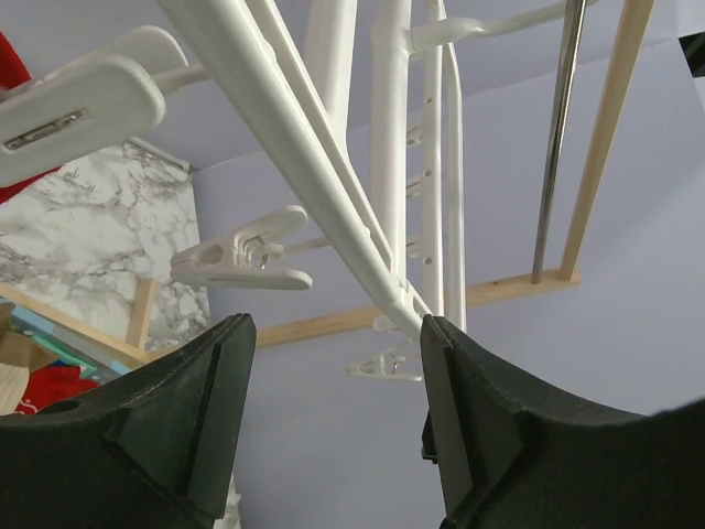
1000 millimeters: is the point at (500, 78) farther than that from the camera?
Nope

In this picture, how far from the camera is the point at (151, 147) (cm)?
77.6

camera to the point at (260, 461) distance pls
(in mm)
845

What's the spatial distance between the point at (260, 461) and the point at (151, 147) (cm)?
62.9

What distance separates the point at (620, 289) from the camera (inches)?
28.0

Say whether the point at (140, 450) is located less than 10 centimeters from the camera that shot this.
Yep

